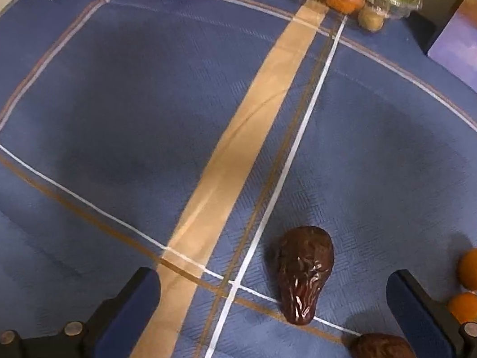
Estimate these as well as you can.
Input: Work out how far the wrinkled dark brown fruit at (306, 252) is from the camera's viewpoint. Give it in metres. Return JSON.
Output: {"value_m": 0.132}
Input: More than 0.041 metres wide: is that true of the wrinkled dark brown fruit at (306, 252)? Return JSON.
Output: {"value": false}
